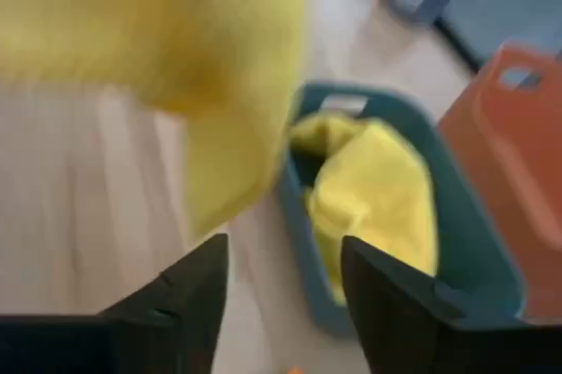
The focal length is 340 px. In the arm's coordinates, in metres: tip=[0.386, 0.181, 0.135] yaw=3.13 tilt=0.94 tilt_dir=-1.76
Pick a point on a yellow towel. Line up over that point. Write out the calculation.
Yellow towel: pixel (371, 203)
Where the gripper would land: (220, 326)
Gap right in the picture ≈ 0.097 m
Gap up in the picture ≈ 0.080 m
Picture right, in the arm's axes = (cos(yaw), sin(yaw)) = (cos(3.13), sin(3.13)) = (-1.000, 0.012)
Picture up, in the arm's axes = (-sin(yaw), cos(yaw)) = (-0.012, -1.000)
Move = gap right × picture right + gap up × picture up = 0.097 × (-1.000, 0.012) + 0.080 × (-0.012, -1.000) = (-0.098, -0.079) m
New position = tip + move = (0.386, 0.181) + (-0.098, -0.079) = (0.288, 0.102) m
Distance to move = √((-0.098)² + (-0.079)²) = 0.126 m
Already lined up (within 0.02 m)? 0.126 ≥ 0.02, so no
